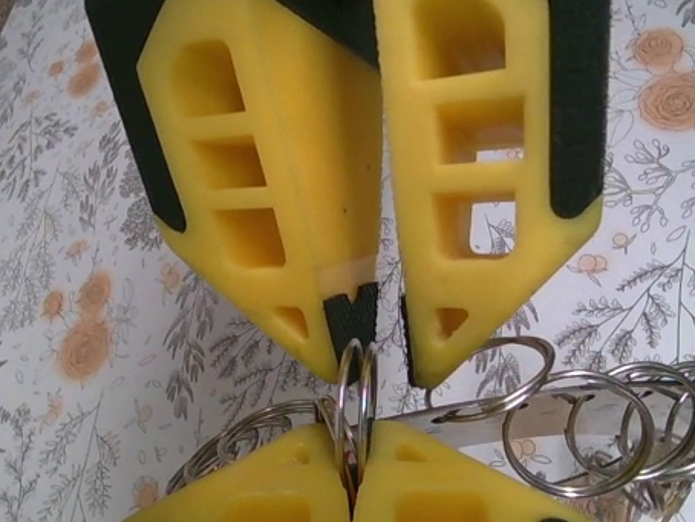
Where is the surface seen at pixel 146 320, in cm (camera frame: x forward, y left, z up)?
(39.9, 13.5, -4.0)

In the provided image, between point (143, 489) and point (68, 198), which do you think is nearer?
point (143, 489)

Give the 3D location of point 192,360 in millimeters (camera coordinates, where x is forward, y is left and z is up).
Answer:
(372, 97, -62)

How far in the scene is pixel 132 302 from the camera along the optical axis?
411mm

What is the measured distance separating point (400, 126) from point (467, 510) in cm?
4.7

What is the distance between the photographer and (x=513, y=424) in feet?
0.888

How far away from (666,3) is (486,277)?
361 mm

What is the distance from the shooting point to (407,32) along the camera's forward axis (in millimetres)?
69

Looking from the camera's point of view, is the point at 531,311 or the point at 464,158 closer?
the point at 464,158

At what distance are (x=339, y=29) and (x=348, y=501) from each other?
76mm

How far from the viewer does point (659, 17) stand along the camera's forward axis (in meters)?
0.351

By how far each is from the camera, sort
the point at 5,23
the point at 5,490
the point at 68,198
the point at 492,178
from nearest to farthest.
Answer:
the point at 492,178 → the point at 5,490 → the point at 68,198 → the point at 5,23

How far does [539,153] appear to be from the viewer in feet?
0.231

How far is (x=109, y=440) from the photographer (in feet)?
1.212

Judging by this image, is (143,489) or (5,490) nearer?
(143,489)

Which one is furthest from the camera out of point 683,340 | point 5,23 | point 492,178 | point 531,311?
point 5,23

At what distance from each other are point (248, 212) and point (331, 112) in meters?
0.021

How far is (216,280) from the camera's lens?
0.094 metres

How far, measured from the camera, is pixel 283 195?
0.084 m

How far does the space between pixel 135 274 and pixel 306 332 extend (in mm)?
357

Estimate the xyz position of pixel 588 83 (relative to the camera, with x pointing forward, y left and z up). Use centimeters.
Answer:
(6.6, -2.7, 2.0)

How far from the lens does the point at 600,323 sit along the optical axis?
0.291m
